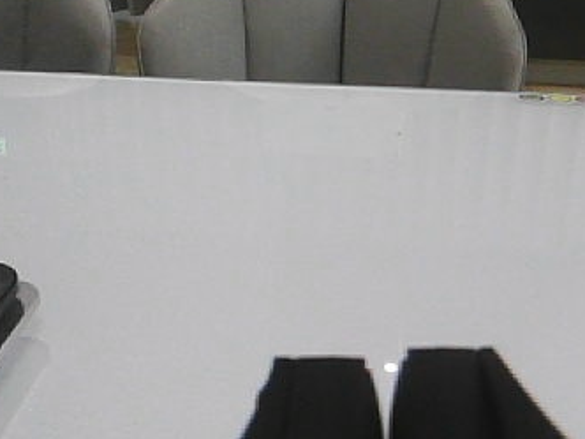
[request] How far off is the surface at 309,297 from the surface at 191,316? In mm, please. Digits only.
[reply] 68
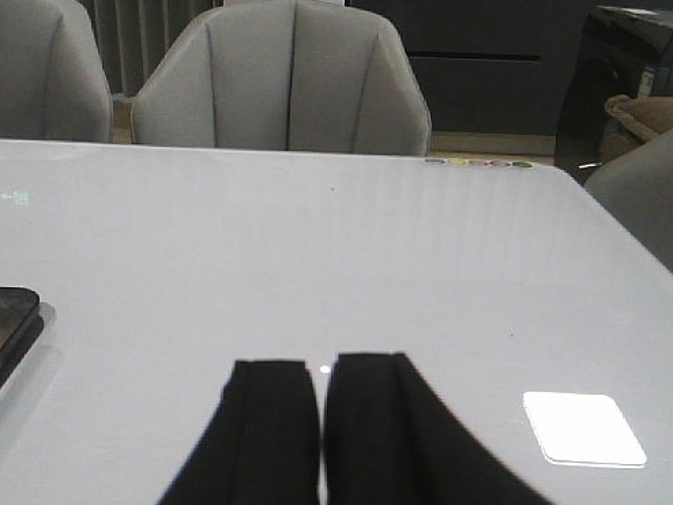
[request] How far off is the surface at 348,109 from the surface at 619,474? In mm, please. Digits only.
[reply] 814
